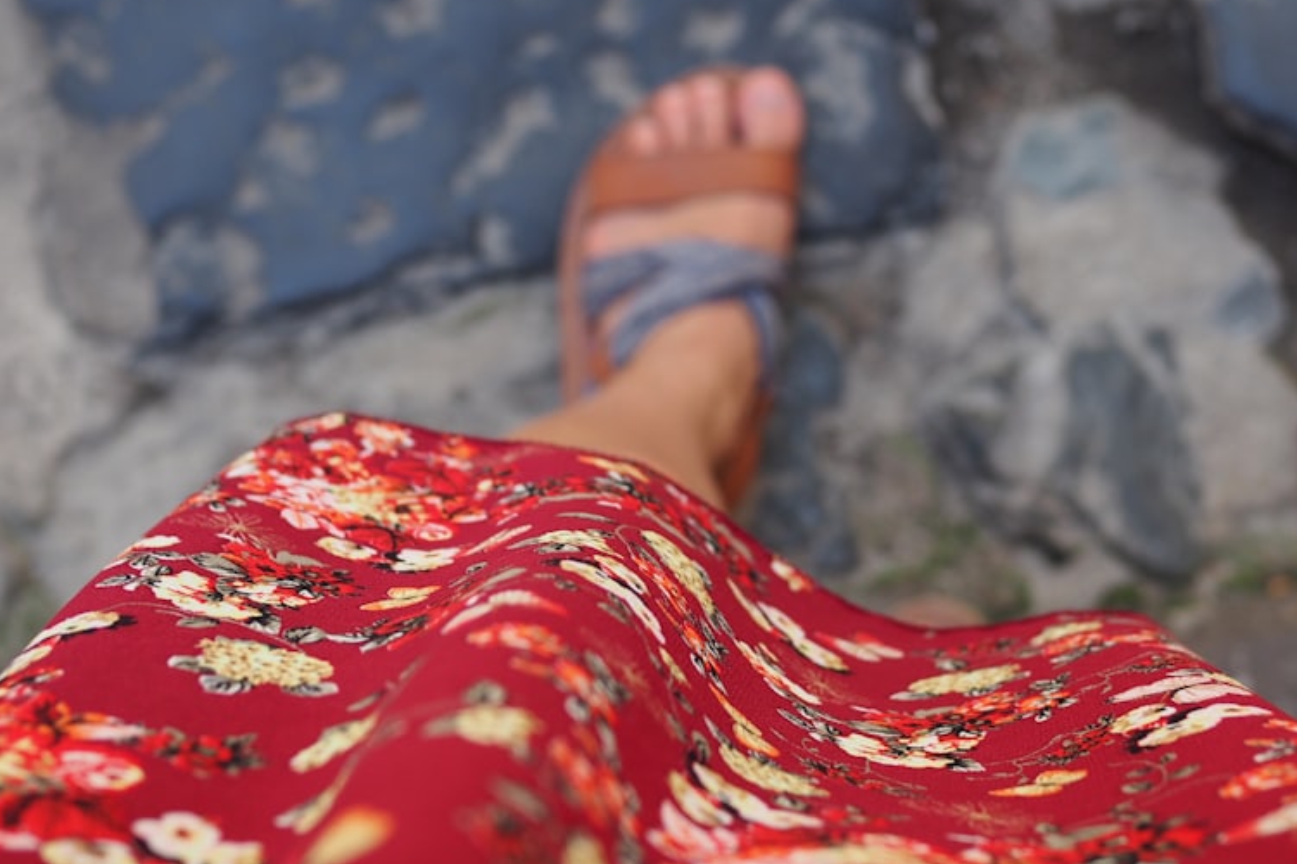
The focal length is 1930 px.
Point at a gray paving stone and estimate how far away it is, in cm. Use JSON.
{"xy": [1145, 339], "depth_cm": 81.5}
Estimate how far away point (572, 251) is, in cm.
84.8
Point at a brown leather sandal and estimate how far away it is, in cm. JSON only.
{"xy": [670, 270], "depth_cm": 86.5}
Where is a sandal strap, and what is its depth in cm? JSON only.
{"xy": [688, 177], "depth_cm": 84.9}
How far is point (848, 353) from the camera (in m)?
0.845
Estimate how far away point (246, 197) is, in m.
0.840
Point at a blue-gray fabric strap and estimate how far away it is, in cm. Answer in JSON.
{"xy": [683, 291], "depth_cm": 85.1}
